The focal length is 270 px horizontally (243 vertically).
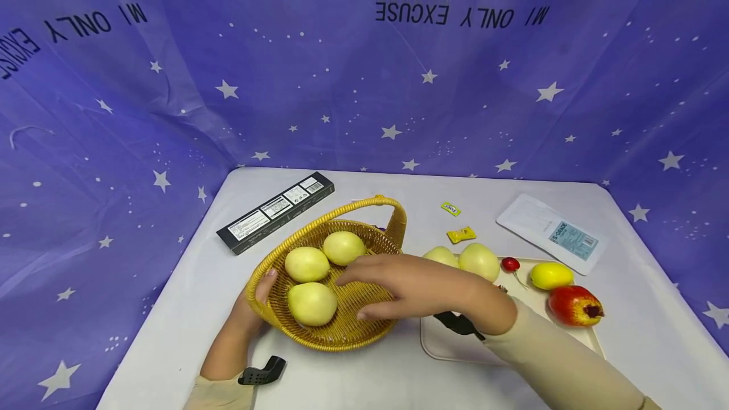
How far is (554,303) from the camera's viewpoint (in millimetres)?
477

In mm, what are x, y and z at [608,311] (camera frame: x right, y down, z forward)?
(489, 237, 538)

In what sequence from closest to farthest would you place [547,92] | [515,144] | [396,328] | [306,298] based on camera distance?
1. [306,298]
2. [396,328]
3. [547,92]
4. [515,144]

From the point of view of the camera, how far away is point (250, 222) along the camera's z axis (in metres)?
0.58

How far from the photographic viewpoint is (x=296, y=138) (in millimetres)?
649

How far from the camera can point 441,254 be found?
1.683 ft

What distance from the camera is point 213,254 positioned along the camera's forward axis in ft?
1.83

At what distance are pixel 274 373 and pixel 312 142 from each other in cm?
52.0

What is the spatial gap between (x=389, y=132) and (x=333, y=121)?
0.13 meters

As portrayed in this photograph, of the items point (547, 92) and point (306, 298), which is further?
point (547, 92)

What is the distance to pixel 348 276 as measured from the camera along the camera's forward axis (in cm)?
33.8

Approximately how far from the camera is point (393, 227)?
462 millimetres

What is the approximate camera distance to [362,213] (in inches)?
26.00

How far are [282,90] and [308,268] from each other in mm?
386

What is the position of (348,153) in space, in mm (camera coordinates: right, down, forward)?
(-43, -146, 676)

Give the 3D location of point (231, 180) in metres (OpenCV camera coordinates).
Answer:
(-0.361, -0.073, 0.717)

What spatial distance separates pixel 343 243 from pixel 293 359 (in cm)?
23.1

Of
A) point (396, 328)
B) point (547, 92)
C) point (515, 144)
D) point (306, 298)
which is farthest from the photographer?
point (515, 144)

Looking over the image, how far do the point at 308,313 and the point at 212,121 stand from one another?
0.49 meters

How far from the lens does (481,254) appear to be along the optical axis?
1.667 ft

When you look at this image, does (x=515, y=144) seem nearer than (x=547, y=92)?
No

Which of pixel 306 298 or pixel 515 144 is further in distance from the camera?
pixel 515 144

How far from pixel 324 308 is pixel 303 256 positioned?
0.361 ft
